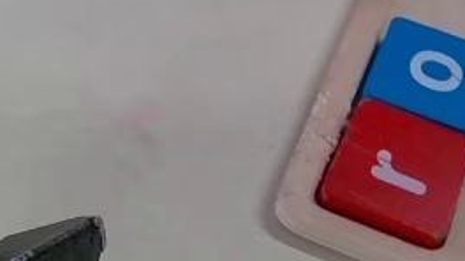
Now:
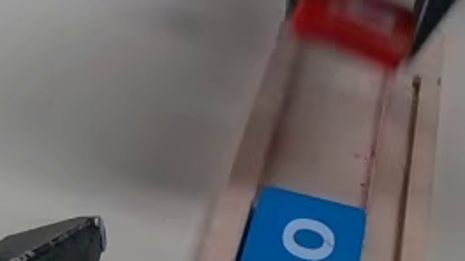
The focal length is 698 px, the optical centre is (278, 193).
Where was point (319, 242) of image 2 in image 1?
[447, 75]
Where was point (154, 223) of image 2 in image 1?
[277, 44]
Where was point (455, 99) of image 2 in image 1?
out of view
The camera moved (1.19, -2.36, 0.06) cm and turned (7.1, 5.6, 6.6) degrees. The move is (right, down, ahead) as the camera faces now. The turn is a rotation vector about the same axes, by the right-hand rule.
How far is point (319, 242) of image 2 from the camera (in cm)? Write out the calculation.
Same point in image 1: (447, 75)
Lens distortion: small
With the camera's turn undone = (447, 75) rotated by (-7.1, -5.6, -6.6) degrees = (365, 150)
Parallax in y = 150 − 242 = -92 px
Pixels from centre = 150 − 193 = -43 px
Depth = (focal length × move down − pixels from centre × move ahead) / parallax = (698 × (-2.36) − (-43) × 0.06) / (-92) = (-1647.28 − (-2.58)) / (-92) = -1644.7 / (-92) = 17.9 cm
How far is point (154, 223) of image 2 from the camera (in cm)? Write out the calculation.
Same point in image 1: (277, 44)
Lens distortion: small
With the camera's turn undone = (277, 44) rotated by (-7.1, -5.6, -6.6) degrees = (197, 137)
Parallax in y = 137 − 223 = -86 px
Pixels from centre = 137 − 193 = -56 px
Depth = (focal length × move down − pixels from centre × move ahead) / parallax = (698 × (-2.36) − (-56) × 0.06) / (-86) = (-1647.28 − (-3.36)) / (-86) = -1643.92 / (-86) = 19.1 cm
